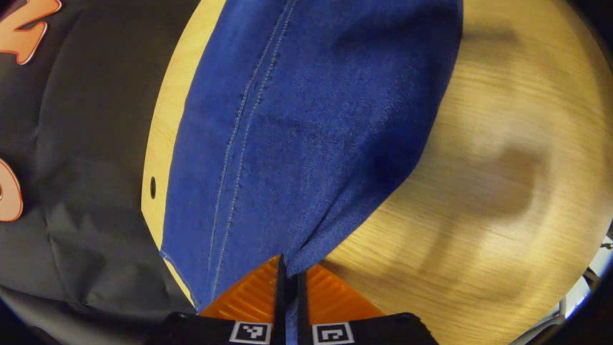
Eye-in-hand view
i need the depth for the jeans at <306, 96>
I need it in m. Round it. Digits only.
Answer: 0.15
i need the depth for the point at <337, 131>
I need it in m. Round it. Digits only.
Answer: 0.13
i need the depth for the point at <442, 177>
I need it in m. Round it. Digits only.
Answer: 0.10
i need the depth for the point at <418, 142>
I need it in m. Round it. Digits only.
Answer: 0.11
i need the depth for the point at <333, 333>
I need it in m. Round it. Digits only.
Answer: 0.06
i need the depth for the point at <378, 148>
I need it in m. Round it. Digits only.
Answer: 0.12
